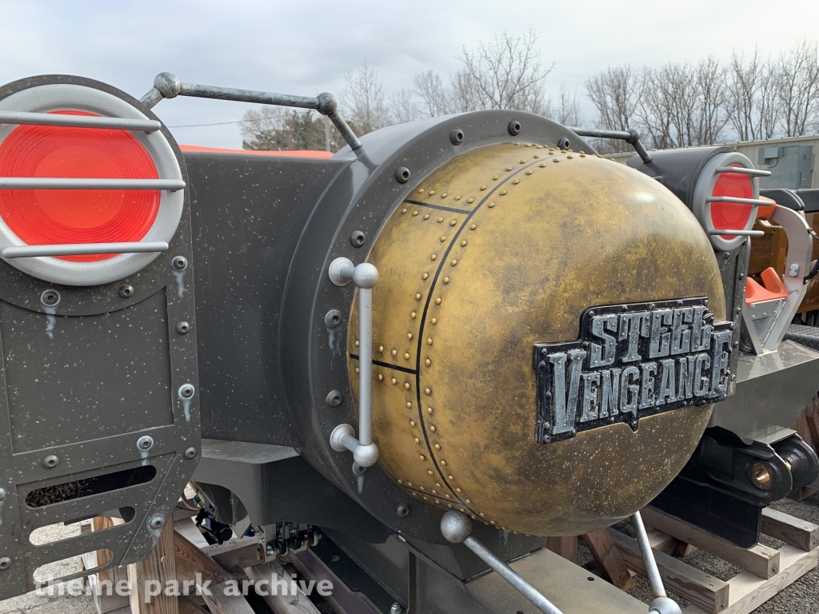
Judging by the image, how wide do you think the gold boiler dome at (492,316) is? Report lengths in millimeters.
Approximately 633 millimeters
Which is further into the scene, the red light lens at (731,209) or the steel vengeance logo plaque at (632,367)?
The red light lens
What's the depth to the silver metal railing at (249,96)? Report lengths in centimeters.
Approximately 162.1 centimeters
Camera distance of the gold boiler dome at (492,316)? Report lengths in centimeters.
Approximately 147.9 centimeters
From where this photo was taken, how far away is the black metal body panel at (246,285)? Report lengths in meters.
Approximately 1.661 meters
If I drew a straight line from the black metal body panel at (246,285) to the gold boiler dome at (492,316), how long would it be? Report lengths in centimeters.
Approximately 46.3 centimeters
